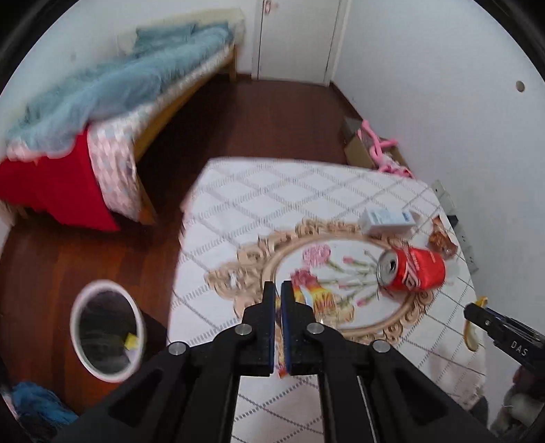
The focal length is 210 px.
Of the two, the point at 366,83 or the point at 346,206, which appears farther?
the point at 366,83

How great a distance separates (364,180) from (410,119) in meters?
0.874

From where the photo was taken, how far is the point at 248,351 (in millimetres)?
67

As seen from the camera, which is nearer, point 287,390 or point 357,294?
point 287,390

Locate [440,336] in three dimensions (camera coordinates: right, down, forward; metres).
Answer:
(0.279, 0.188, 0.229)

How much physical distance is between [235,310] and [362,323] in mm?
174

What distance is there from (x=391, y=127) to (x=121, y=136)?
1.376m

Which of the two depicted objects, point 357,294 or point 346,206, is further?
point 346,206

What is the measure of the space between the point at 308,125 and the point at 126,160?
1259 mm

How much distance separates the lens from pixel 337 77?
76.15 inches

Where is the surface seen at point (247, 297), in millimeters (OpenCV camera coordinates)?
(-32, 99, 264)

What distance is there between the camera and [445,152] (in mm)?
669

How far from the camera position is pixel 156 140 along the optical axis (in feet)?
3.945

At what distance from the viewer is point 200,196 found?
0.361 m

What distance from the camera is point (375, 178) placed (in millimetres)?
434

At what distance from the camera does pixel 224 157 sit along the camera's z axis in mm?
1114

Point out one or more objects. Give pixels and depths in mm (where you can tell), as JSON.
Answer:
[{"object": "bed", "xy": [100, 110]}, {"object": "orange snack wrapper", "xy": [320, 300], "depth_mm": 267}, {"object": "white bin", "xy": [106, 332], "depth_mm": 424}]

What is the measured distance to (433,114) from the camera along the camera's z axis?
708 millimetres
